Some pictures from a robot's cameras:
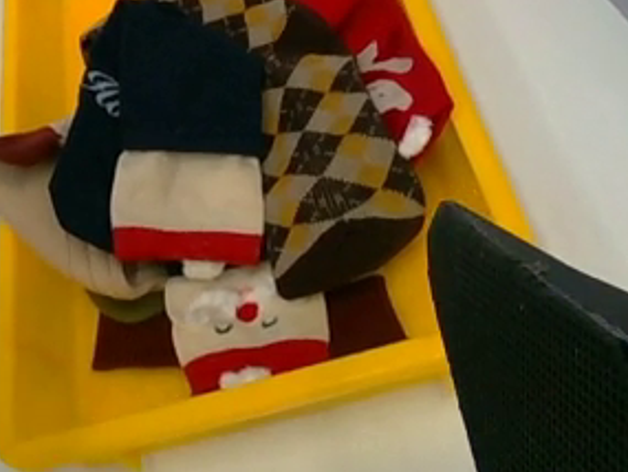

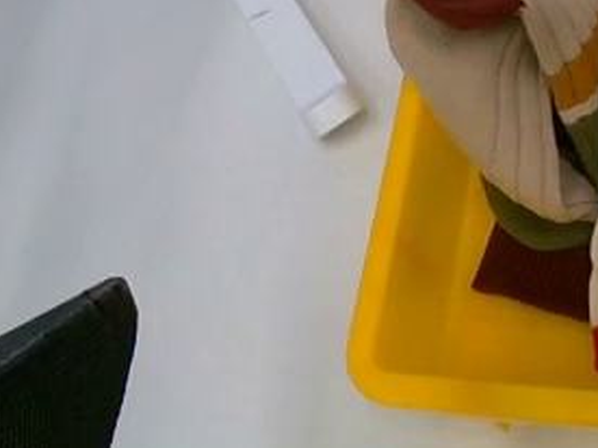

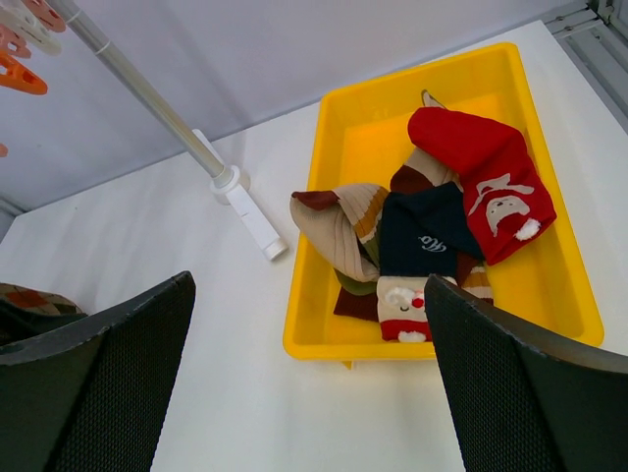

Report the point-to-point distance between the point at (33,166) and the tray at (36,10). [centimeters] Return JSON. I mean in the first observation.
{"value_cm": 19.0}
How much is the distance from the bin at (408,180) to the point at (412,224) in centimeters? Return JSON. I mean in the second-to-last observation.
{"value_cm": 1.7}
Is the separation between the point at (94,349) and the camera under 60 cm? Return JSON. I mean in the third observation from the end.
{"value": true}
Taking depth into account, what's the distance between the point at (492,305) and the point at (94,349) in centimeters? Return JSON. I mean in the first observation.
{"value_cm": 35.2}
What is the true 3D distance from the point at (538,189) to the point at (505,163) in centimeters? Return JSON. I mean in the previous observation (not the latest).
{"value_cm": 1.5}
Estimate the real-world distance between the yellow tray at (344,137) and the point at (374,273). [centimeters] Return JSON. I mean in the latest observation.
{"value_cm": 25.2}
